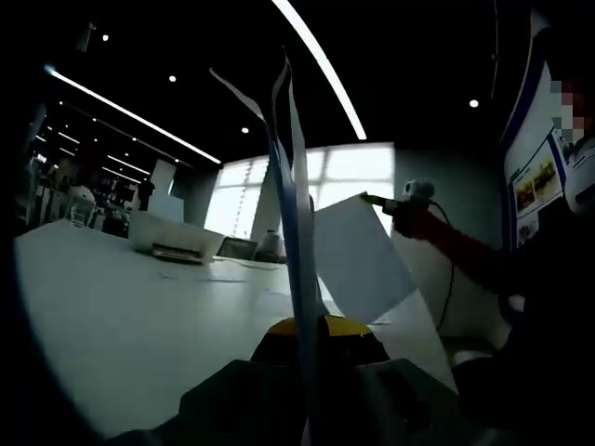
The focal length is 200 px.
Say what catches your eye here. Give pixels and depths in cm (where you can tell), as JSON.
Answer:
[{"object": "white printer", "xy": [173, 240], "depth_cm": 64.7}, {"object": "white table", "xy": [121, 308]}, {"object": "red sleeve", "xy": [460, 253], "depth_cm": 39.8}]

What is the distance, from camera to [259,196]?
11.572 ft

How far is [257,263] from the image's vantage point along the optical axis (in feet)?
4.150

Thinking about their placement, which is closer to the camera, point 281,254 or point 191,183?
point 281,254

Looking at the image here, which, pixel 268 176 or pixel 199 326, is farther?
pixel 268 176

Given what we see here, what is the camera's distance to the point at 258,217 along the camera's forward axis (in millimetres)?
3391

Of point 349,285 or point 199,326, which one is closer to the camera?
point 199,326

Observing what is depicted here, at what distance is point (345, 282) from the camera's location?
0.412m

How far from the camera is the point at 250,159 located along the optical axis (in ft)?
13.146

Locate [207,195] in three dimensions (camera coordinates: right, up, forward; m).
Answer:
(-2.667, 0.702, 4.421)

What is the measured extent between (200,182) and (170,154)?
124.0cm

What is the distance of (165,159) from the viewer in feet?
13.672

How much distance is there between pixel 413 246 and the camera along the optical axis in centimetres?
218.4

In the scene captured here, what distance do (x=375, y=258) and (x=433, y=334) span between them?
228 millimetres

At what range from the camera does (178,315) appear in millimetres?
218

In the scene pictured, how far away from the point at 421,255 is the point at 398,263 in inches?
78.38

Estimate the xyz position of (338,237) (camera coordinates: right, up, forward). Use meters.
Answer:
(0.059, -0.032, 0.446)

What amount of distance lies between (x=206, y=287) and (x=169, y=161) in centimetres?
577.0
